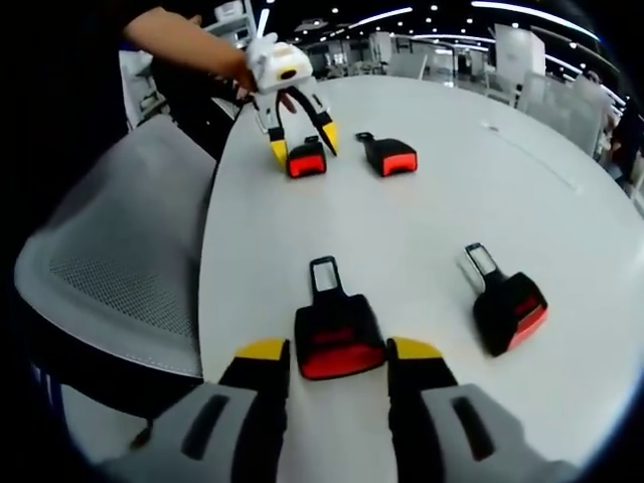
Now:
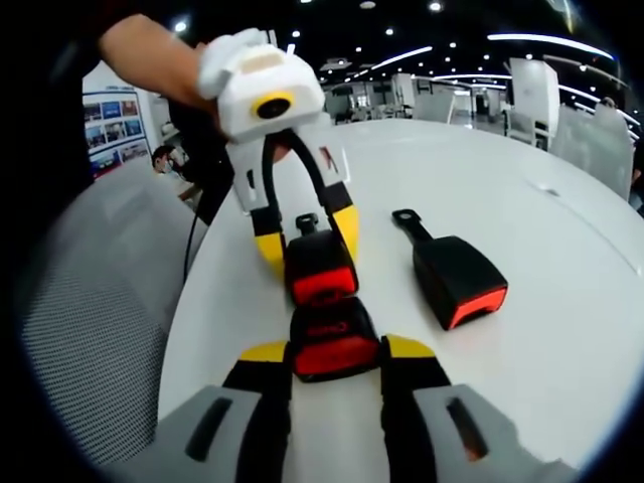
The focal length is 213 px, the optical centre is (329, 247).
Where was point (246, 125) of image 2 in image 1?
[273, 83]
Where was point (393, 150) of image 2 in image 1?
[363, 100]
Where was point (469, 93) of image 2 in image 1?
[451, 52]
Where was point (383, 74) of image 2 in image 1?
[361, 33]
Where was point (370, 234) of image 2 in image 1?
[341, 146]
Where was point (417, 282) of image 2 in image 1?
[369, 164]
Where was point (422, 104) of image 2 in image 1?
[399, 61]
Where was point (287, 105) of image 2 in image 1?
[294, 73]
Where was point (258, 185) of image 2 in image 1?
[273, 116]
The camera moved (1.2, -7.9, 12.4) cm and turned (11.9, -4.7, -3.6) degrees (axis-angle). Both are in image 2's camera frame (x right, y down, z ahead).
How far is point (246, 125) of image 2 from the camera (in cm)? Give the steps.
Match in image 1: (273, 83)
Lens distortion: too large to triangulate
Depth ≈ 11.6 cm
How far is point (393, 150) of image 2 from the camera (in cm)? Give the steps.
Match in image 1: (363, 100)
Lens distortion: too large to triangulate
Depth ≈ 50.6 cm
